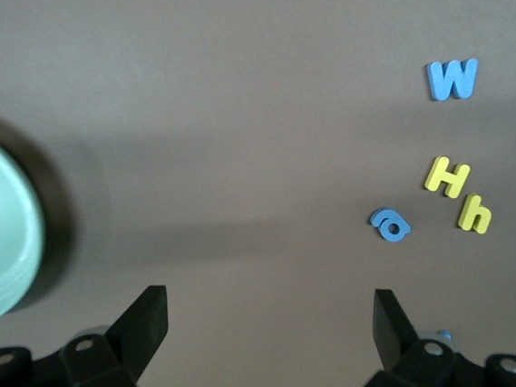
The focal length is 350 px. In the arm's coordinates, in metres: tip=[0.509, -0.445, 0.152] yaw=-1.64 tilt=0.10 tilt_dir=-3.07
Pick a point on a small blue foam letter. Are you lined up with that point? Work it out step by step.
Small blue foam letter: at (454, 75)
Where the gripper would land: (279, 209)
Offset right in the image ≈ 0.148 m
Offset up in the image ≈ 0.113 m
Image right, in the arm's axes = (cos(yaw), sin(yaw)) = (cos(-1.64), sin(-1.64)) = (-0.069, -0.998)
Image up, in the arm's axes = (-sin(yaw), cos(yaw)) = (0.998, -0.069)
Move = offset right * image right + offset up * image up = 0.148 * (-0.069, -0.998) + 0.113 * (0.998, -0.069) = (0.103, -0.156) m
Target = tip + move = (0.509, -0.445) + (0.103, -0.156) = (0.612, -0.601) m
Length of the move = sqrt(0.103^2 + (-0.156)^2) = 0.187 m
Lined up (within 0.02 m)? 0.187 >= 0.02, so no
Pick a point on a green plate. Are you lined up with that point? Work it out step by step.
Green plate: at (21, 212)
Where the gripper would land: (279, 209)
Offset right in the image ≈ -0.227 m
Offset up in the image ≈ 0.004 m
Image right, in the arm's axes = (cos(yaw), sin(yaw)) = (cos(-1.64), sin(-1.64)) = (-0.069, -0.998)
Image up, in the arm's axes = (-sin(yaw), cos(yaw)) = (0.998, -0.069)
Move = offset right * image right + offset up * image up = -0.227 * (-0.069, -0.998) + 0.004 * (0.998, -0.069) = (0.020, 0.226) m
Target = tip + move = (0.509, -0.445) + (0.020, 0.226) = (0.529, -0.219) m
Length of the move = sqrt(0.020^2 + 0.226^2) = 0.227 m
Lined up (within 0.02 m)? 0.227 >= 0.02, so no
